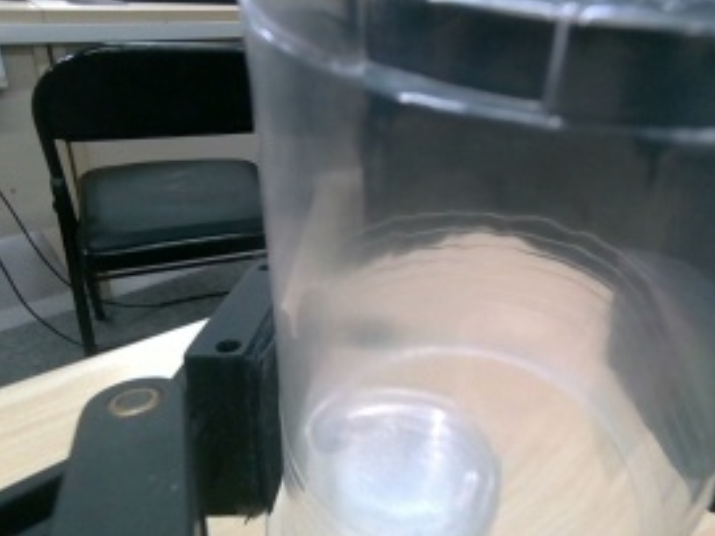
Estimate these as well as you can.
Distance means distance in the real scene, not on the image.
Query: Estimate the distance that separates the spot at pixel column 11, row 290 and the spot at pixel column 32, row 203. Answer in a sentence.
Result: Measured point to point, the spot at pixel column 11, row 290 and the spot at pixel column 32, row 203 are 0.7 ft apart.
Query: How much further away from here is the spot at pixel column 122, row 177 than the spot at pixel column 43, row 403? Answer in a sentence.
Result: The spot at pixel column 122, row 177 is farther from the camera than the spot at pixel column 43, row 403 by 2.8 ft.
Query: What's the depth to the spot at pixel column 135, row 374? Answer in a sentence.
Result: The image puts the spot at pixel column 135, row 374 at a depth of 1.4 ft.
Query: What's the distance from my viewpoint to the spot at pixel column 19, row 290? Answer in a sentence.
Result: By my estimate, the spot at pixel column 19, row 290 is 4.6 ft from the camera.
Query: Estimate how far from the lens the spot at pixel column 11, row 290 is. Answer in a sentence.
Result: The range from the camera to the spot at pixel column 11, row 290 is 4.6 ft.
